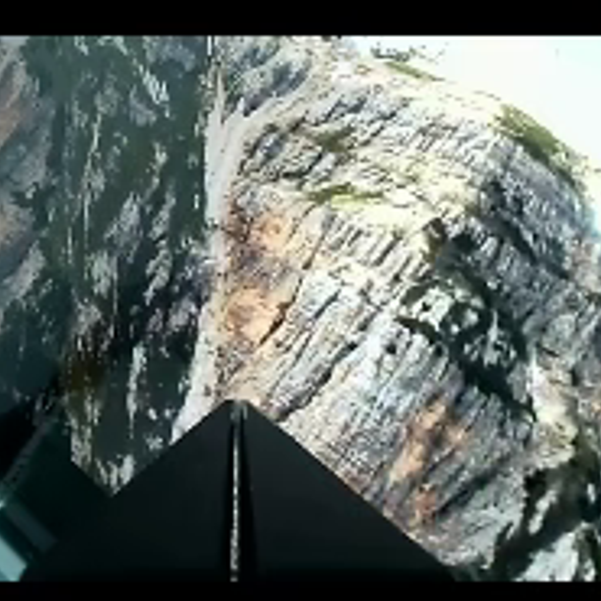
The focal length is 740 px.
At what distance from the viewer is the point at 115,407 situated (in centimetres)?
43.9

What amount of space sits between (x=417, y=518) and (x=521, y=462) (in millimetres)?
66

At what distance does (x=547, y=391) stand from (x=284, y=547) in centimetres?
36.4

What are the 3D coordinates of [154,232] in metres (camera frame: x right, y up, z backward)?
(-0.087, 0.041, -0.442)

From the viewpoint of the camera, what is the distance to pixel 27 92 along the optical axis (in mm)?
473

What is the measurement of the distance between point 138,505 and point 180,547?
0.042 feet

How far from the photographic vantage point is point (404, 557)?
0.316 feet

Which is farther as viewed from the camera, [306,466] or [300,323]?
[300,323]

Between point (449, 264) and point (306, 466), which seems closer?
point (306, 466)

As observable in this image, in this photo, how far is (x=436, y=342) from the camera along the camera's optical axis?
0.433 meters

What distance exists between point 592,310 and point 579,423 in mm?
64

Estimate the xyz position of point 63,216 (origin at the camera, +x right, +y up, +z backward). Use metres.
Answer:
(-0.147, 0.053, -0.455)

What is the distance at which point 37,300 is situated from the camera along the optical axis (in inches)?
17.96

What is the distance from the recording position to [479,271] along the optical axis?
0.437 meters

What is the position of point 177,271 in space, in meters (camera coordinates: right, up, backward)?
(-0.073, 0.017, -0.437)

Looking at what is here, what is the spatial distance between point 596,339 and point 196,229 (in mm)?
235

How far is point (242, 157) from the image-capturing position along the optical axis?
0.462m

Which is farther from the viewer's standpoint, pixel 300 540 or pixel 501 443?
pixel 501 443

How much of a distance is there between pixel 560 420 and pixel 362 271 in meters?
0.140

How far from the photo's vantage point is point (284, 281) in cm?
44.1

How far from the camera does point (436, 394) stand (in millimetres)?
431
